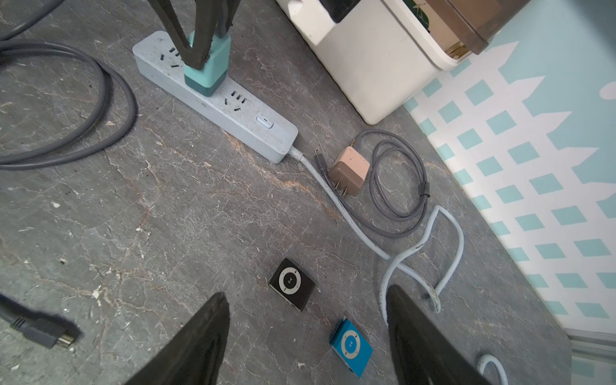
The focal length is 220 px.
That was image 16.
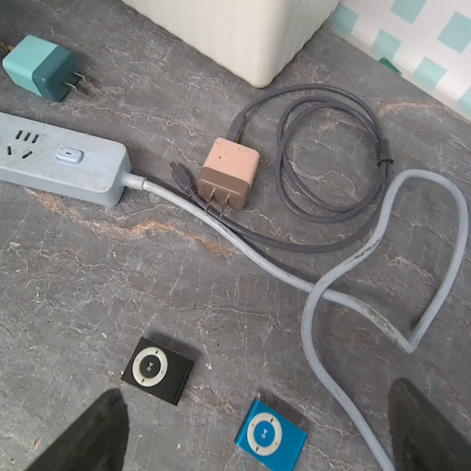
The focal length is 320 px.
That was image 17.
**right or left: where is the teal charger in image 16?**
left

